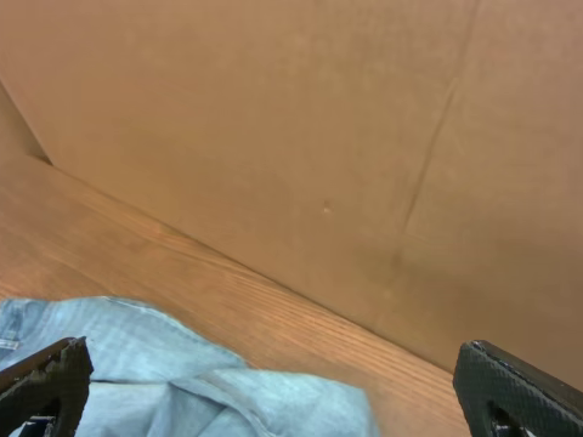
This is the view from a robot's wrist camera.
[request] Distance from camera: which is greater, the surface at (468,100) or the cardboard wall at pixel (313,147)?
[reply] The cardboard wall at pixel (313,147).
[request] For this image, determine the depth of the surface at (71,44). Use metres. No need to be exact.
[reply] 0.57 m.
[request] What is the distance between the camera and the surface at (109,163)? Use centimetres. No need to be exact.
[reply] 75 cm.
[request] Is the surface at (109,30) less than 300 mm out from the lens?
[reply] No.
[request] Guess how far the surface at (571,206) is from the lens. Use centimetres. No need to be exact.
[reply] 34 cm.
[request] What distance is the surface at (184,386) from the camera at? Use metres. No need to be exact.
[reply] 0.48 m.
